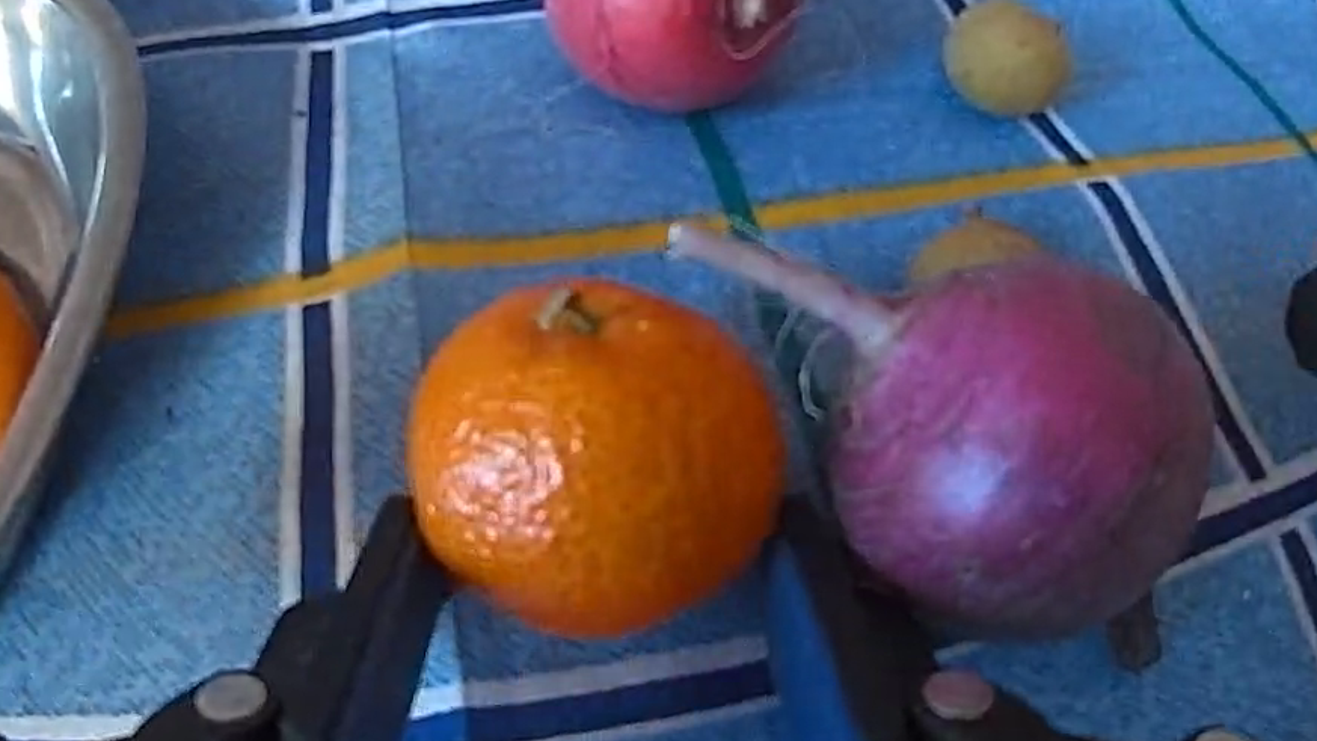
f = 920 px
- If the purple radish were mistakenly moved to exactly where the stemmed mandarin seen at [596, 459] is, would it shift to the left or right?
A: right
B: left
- B
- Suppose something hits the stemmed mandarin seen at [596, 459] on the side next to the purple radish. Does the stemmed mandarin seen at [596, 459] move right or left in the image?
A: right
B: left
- B
